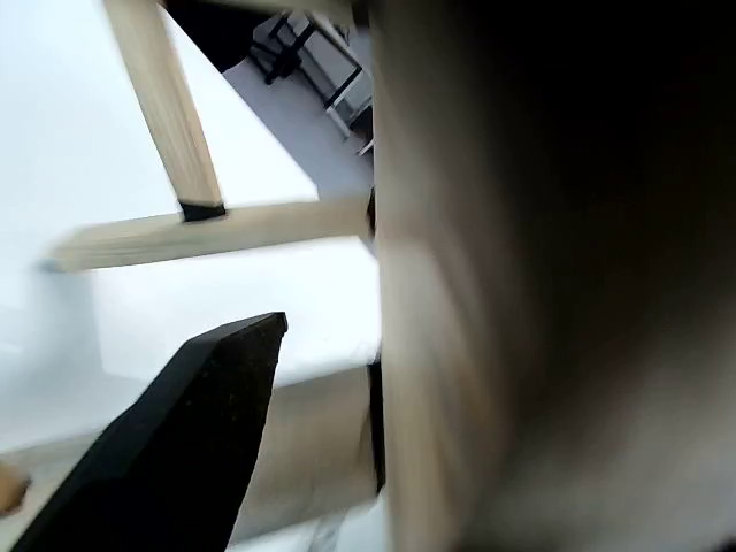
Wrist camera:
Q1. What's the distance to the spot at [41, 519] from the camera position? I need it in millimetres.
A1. 44mm

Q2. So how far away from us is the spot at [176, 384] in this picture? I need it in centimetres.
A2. 6.1cm

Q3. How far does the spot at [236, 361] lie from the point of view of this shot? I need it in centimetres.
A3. 7.4cm

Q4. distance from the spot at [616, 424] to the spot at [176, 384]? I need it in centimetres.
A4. 8.7cm

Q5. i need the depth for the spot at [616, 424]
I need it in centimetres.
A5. 7.3cm

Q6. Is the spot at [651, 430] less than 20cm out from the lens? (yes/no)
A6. yes

